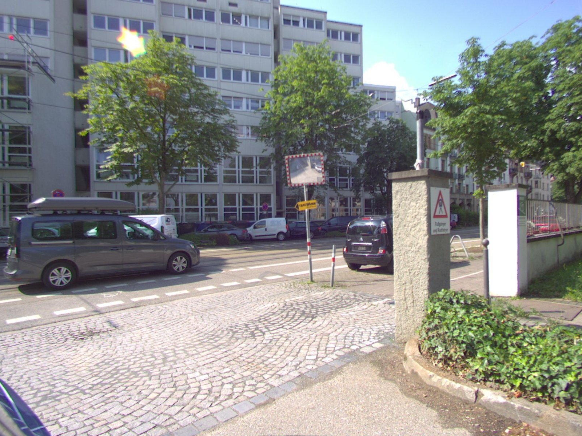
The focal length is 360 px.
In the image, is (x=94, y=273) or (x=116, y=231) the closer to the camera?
(x=94, y=273)

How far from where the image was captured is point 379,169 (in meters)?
37.2

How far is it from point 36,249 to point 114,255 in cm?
152

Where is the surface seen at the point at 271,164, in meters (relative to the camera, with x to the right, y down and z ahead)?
(-2.00, -5.29, 36.97)

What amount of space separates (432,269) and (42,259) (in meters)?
9.81

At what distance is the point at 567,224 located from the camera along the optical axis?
5.50 m

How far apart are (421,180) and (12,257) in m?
39.7

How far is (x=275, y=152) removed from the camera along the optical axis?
32.6 m

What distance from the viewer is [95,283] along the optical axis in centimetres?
879

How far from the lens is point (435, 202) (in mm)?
57829

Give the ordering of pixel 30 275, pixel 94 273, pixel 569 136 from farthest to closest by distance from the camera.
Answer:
pixel 569 136
pixel 94 273
pixel 30 275

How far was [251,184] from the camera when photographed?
36.1 meters

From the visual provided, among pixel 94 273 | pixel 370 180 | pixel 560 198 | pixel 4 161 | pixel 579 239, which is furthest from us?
pixel 370 180

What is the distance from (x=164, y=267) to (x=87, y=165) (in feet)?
111

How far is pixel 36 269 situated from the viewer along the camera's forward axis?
7.64m

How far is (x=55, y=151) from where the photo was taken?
26.4 meters

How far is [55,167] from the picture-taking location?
1038 inches

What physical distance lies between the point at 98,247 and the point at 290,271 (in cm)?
489

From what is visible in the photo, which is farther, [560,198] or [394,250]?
[394,250]

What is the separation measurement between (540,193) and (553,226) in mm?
552

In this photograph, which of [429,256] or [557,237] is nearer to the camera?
[557,237]

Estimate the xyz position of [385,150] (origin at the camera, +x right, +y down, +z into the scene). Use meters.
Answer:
(10.17, -7.07, 39.09)

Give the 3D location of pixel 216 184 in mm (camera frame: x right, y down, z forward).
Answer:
(-7222, -3175, 35188)
